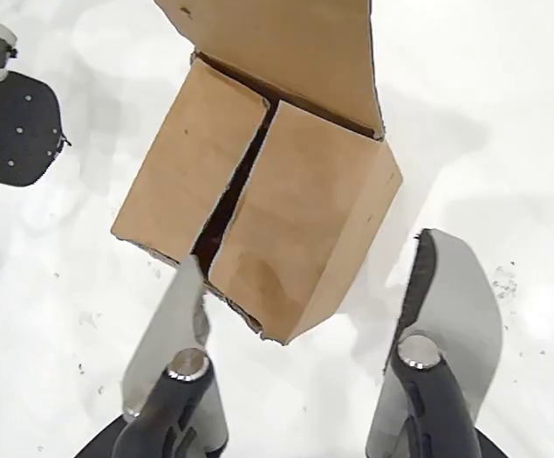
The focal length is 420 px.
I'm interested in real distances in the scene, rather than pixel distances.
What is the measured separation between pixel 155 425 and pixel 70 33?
0.985ft

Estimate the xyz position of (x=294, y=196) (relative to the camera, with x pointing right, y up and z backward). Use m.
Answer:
(0.005, 0.011, -0.145)

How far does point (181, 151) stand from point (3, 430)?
0.967 feet

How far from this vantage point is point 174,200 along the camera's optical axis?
163mm

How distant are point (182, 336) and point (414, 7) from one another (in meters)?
0.196

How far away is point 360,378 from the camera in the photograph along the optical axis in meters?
0.211

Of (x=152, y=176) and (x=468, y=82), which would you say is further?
(x=468, y=82)

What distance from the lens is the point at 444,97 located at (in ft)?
0.653

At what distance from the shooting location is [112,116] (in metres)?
0.282

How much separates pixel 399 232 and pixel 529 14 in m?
0.119

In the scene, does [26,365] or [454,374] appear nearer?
[454,374]

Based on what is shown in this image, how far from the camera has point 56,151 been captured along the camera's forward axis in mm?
250

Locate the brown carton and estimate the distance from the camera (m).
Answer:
(266, 192), 0.148 m

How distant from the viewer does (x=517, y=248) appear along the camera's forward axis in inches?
7.20

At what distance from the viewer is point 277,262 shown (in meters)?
0.147

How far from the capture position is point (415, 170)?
0.204 meters

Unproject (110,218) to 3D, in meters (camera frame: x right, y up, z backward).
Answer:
(-0.109, 0.007, -0.281)

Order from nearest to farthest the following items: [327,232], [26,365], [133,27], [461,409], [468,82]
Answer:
[461,409]
[327,232]
[468,82]
[133,27]
[26,365]
